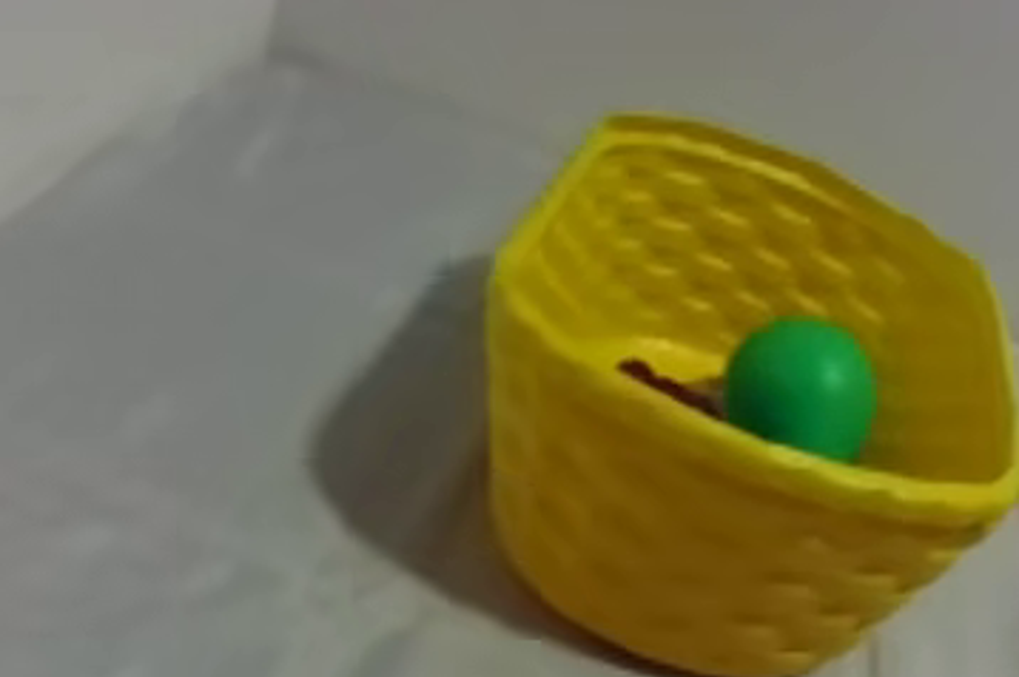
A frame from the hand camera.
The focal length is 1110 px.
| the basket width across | 0.169 metres |
